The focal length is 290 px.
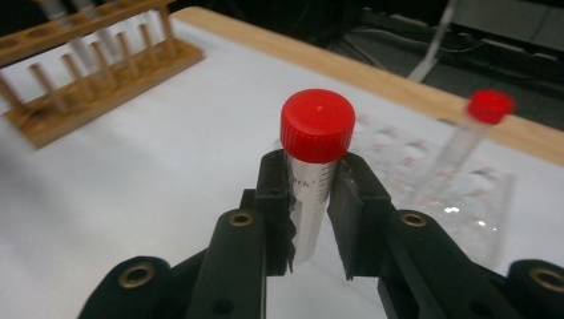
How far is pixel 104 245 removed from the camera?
23.7cm

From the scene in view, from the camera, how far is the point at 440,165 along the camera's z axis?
0.666 feet

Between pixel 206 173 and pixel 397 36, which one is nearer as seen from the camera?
pixel 206 173

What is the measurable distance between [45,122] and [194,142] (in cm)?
16.3

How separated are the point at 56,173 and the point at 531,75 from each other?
2058 millimetres

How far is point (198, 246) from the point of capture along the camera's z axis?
0.238 m

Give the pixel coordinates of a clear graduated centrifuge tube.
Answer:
(313, 180)

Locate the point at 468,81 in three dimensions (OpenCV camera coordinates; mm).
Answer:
(973, -402, 1491)

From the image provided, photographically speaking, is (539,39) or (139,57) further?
(539,39)

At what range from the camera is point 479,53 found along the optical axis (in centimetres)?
167.6

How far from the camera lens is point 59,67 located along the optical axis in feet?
1.344

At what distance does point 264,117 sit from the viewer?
0.346 m

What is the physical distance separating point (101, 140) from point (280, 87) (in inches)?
8.73

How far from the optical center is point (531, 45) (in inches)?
63.52

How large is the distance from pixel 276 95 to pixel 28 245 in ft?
0.948

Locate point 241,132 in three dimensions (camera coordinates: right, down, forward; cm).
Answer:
(-4.5, -3.0, 32.9)

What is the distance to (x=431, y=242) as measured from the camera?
6.3 cm

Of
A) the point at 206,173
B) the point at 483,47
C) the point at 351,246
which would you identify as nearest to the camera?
the point at 351,246
